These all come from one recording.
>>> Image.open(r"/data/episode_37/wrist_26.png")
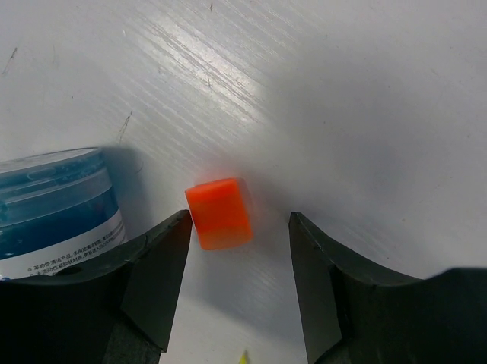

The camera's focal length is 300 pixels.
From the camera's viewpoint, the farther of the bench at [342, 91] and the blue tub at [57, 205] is the bench.
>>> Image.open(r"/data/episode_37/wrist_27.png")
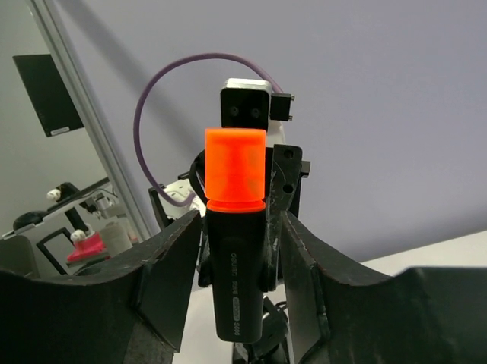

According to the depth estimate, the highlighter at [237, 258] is 13.9 cm from the camera.
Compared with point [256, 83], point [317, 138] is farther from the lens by 46.1 cm.
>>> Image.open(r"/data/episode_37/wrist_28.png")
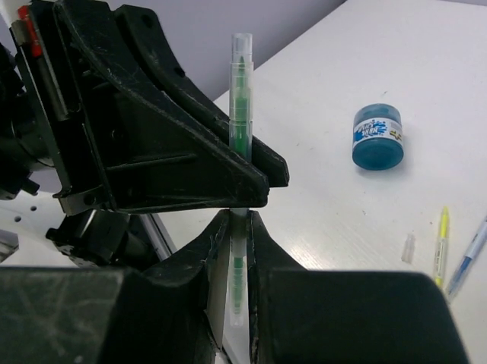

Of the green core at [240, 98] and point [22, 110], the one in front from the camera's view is the green core at [240, 98].
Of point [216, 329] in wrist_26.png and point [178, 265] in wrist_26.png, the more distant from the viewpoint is point [216, 329] in wrist_26.png.
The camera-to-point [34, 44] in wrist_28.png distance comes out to 13.0 cm.
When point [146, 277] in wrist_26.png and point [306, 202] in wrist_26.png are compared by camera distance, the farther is point [306, 202] in wrist_26.png.
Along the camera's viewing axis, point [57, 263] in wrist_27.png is 169.9 cm out.
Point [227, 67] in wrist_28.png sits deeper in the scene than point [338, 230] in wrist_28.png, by 31.3 cm.
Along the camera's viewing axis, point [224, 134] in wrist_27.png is 12.6 cm out.
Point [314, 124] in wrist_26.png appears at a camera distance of 13.8 cm.
